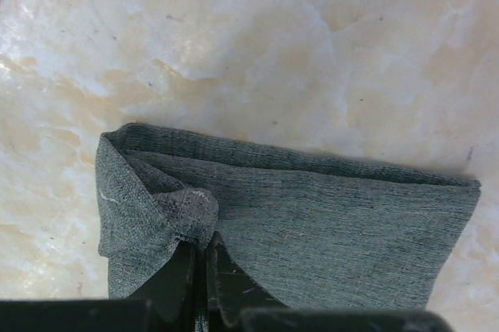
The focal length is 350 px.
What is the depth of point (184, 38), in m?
0.143
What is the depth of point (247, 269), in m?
0.187
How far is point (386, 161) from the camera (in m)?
0.160
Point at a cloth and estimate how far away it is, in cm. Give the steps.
Pixel: (341, 228)
Opposite edges: (98, 209), (462, 229)
Span in the image = sqrt((462 - 98)^2 + (229 - 209)^2) = 365 px
Physical span: about 16.9 cm
Distance from the camera = focal length * physical span / span in the image = 350 * 16.9 / 365 = 16.2 cm
